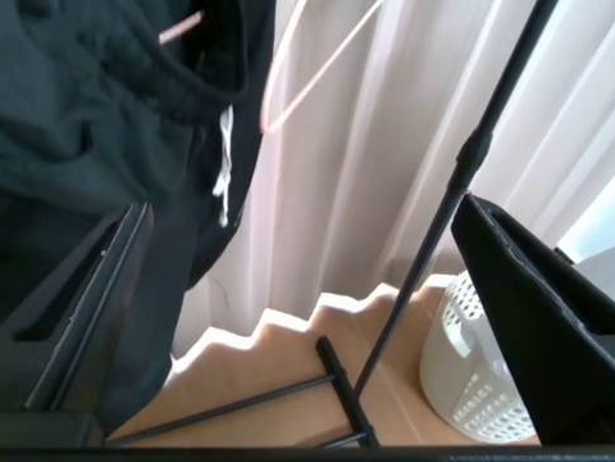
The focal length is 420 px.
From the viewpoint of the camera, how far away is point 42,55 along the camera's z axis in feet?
0.79

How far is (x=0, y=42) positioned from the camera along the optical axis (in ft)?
0.72

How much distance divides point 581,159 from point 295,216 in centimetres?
83.4

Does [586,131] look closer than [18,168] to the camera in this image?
No

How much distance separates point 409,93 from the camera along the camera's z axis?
84.7 cm

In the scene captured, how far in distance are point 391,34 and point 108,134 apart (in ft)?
1.93

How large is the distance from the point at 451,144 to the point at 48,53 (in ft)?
2.97

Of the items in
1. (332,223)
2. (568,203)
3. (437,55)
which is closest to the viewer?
(437,55)

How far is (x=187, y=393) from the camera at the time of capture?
110.2 centimetres

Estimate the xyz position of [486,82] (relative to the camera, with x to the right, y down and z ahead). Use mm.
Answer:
(364, -305, 895)

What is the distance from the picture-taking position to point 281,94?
2.490 feet

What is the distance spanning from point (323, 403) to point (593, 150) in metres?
1.01

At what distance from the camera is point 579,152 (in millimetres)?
1192

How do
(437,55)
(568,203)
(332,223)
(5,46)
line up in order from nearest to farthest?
(5,46) < (437,55) < (332,223) < (568,203)

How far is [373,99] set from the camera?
0.82 meters

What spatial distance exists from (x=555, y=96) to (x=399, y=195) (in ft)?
1.33

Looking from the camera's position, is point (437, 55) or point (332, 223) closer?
point (437, 55)

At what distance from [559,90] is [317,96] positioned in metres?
0.59

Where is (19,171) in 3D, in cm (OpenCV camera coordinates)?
(-17.3, -3.6, 23.6)

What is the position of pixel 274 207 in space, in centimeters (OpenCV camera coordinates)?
(-7.9, -5.6, 98.0)

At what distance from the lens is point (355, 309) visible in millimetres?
1384

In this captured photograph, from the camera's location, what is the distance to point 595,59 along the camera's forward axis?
0.96 metres
